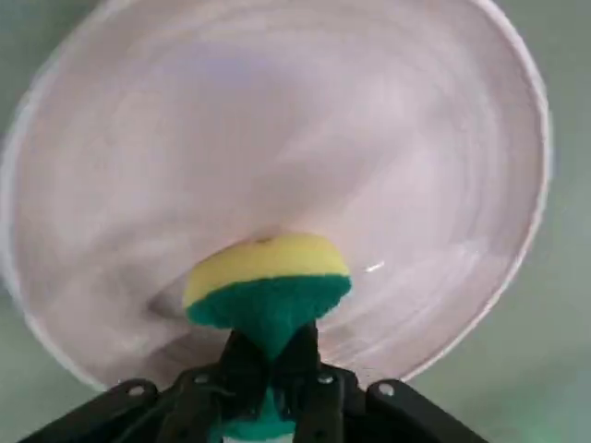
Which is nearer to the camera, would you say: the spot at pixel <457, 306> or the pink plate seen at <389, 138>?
The pink plate seen at <389, 138>.

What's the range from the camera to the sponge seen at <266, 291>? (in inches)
5.2 in.

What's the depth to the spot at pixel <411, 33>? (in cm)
11.8 cm.

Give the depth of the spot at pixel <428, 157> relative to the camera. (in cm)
14.8 cm.

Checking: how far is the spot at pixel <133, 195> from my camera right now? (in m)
0.128 m.

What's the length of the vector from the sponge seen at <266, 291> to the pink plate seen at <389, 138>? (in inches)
3.0 in.

